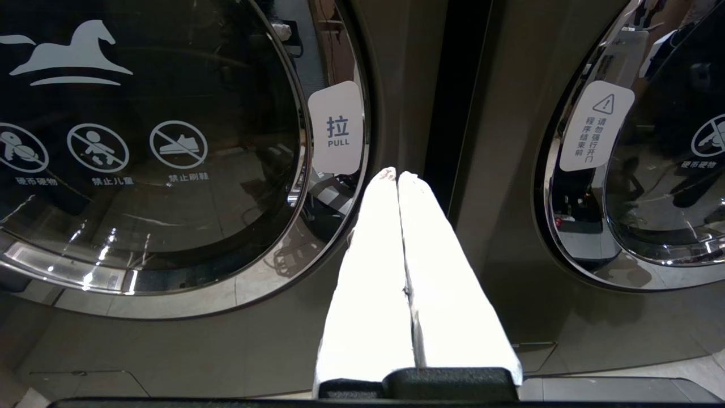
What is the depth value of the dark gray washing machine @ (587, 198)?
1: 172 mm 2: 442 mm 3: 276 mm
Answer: 2: 442 mm
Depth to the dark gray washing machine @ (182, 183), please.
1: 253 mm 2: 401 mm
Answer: 2: 401 mm
